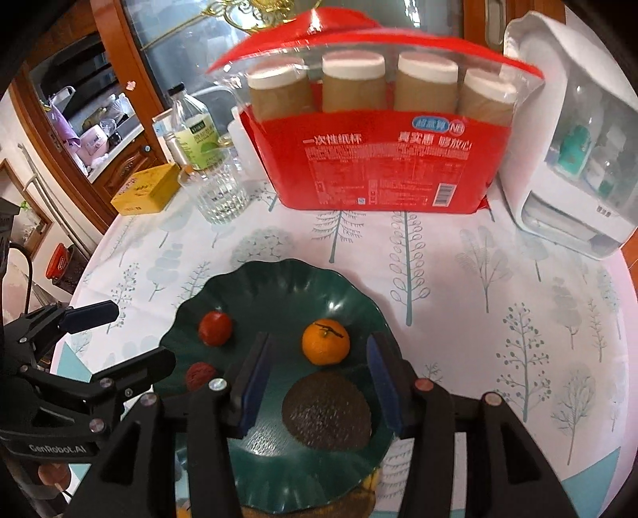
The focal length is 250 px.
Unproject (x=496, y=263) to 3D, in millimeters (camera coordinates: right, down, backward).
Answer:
(209, -13, -234)

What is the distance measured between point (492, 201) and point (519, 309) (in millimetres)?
171

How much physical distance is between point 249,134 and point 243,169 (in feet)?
0.421

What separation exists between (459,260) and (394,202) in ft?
0.340

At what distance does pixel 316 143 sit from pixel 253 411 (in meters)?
0.219

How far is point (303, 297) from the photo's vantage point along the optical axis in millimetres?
235

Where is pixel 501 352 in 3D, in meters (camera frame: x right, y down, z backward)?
(0.181, 0.078, -0.184)

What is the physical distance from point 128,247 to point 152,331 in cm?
21.2

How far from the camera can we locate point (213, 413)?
0.060m

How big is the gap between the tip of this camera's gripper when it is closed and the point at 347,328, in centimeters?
8.6

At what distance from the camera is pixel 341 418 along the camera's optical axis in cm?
13.7

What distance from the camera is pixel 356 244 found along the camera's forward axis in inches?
10.88

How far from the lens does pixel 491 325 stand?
200 millimetres

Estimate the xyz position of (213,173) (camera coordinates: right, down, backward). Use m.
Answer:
(-0.136, -0.128, -0.271)

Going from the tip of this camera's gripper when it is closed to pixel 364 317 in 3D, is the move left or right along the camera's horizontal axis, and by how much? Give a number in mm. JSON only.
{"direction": "right", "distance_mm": 37}

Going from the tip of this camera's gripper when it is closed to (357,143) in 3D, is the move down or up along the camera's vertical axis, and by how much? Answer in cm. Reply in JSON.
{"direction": "up", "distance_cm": 15.9}

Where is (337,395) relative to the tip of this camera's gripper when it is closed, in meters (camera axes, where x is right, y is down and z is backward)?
(0.011, 0.042, -0.015)

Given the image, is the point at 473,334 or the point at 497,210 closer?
the point at 473,334

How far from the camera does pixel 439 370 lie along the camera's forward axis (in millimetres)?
191

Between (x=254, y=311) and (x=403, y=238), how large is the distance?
185 mm

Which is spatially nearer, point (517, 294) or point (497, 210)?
point (517, 294)

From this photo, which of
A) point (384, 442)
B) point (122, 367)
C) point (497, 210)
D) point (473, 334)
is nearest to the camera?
point (122, 367)

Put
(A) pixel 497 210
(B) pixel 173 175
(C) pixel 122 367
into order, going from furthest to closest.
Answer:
(B) pixel 173 175, (A) pixel 497 210, (C) pixel 122 367

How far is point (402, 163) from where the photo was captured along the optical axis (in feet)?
0.715

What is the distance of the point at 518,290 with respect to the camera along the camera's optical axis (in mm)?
211

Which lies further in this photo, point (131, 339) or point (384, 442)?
point (131, 339)

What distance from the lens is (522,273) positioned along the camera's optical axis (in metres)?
0.220
